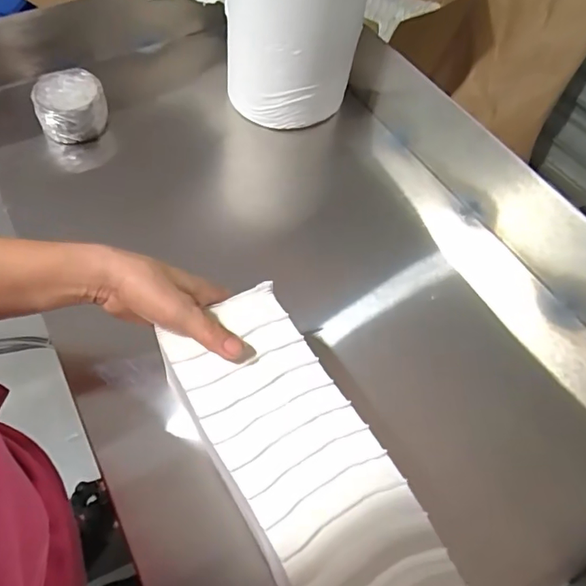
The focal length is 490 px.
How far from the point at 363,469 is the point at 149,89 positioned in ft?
2.145

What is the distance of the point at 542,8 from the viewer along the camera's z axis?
150.4 centimetres

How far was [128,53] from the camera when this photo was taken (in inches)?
27.08

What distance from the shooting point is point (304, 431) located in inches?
14.67

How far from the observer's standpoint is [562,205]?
20.46 inches

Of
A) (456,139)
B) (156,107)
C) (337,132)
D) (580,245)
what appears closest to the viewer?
(580,245)

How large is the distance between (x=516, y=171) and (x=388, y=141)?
19.5cm

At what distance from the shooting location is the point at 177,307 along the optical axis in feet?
1.178

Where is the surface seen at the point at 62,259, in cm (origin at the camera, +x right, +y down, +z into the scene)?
(-17.4, -2.5, 35.4)

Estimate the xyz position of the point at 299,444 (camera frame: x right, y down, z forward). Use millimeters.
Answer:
(3, 107, 367)

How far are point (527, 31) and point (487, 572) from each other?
5.358 ft

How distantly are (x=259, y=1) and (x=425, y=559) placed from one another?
0.552 metres

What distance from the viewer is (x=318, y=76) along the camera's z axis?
0.582m

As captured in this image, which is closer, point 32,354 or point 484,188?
point 484,188

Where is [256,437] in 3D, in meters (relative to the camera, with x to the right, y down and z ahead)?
(-0.027, 0.104, 0.365)

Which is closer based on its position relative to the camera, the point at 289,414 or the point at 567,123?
the point at 289,414

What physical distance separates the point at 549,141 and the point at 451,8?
2.407 feet

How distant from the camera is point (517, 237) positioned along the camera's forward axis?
0.593 m

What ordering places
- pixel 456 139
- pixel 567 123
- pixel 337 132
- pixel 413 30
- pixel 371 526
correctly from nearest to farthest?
pixel 371 526 → pixel 456 139 → pixel 337 132 → pixel 413 30 → pixel 567 123

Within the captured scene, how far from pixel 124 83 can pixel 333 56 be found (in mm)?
353

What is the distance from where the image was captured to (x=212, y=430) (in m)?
0.362

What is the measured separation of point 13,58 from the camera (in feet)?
2.168

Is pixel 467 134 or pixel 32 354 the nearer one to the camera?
pixel 467 134
